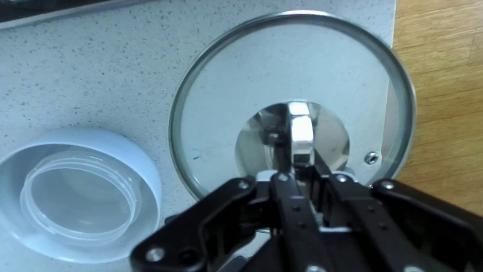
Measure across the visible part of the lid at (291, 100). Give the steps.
Real size ≈ 17.1 cm
Edge pixels: (171, 110), (413, 91)
Size in pixels = √((413 − 171)² + (110 − 91)²) = 243 px
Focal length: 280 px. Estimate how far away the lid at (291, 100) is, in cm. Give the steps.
Depth = focal length × real size ÷ size in pixels = 280 × 17.1 ÷ 243 = 19.7 cm
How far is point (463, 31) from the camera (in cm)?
120.0
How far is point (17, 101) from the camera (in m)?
0.309
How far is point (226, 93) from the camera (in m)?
0.195
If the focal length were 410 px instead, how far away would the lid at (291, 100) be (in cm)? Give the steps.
Depth = focal length × real size ÷ size in pixels = 410 × 17.1 ÷ 243 = 28.9 cm
